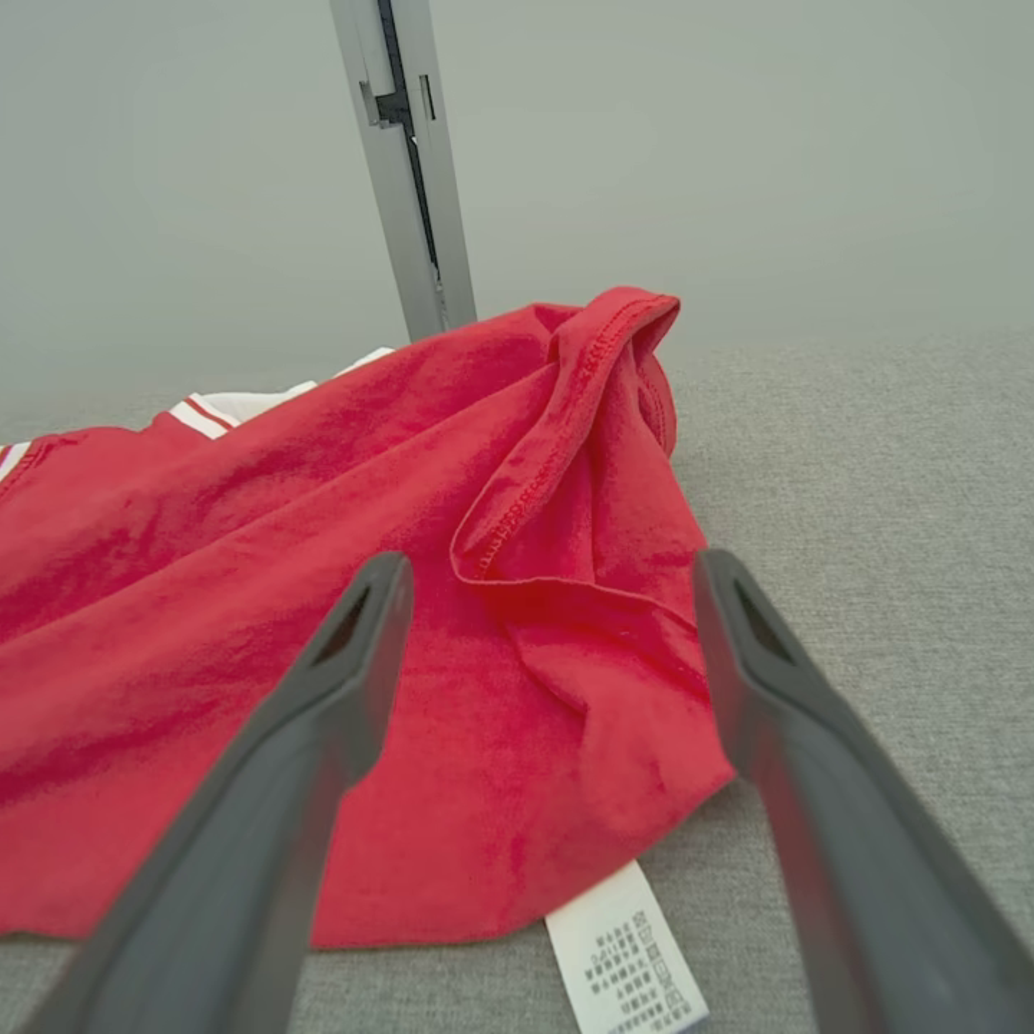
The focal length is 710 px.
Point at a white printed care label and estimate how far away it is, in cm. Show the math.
Location: (631, 954)
Endpoints: (565, 991), (674, 939)
Span in the image = √((674 − 565)² + (991 − 939)²) = 121 px
True span ≈ 2.5 cm
Distance from the camera = focal length × true span / span in the image = 710 × 2.5 / 121 = 14.7 cm
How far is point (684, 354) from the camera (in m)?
0.40
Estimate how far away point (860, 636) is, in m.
0.21
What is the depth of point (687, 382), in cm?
36.3
